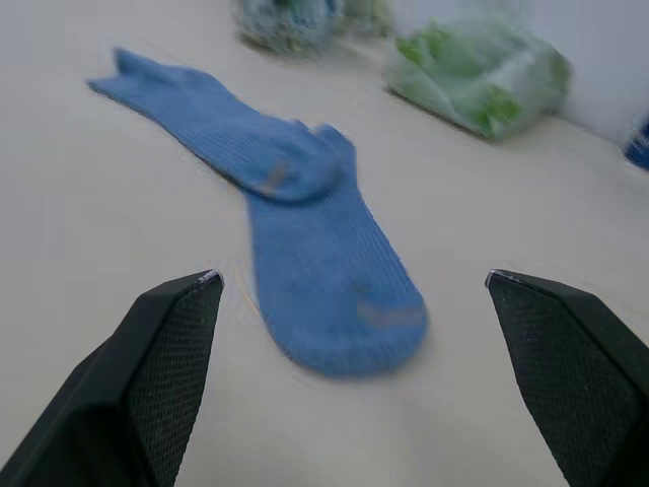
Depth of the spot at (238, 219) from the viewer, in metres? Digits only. 0.253
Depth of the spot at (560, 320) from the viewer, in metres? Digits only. 0.074
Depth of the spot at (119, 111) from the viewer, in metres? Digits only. 0.312
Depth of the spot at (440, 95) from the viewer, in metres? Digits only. 0.491
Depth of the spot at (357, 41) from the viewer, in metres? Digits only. 0.571
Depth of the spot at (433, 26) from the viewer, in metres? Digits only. 0.506
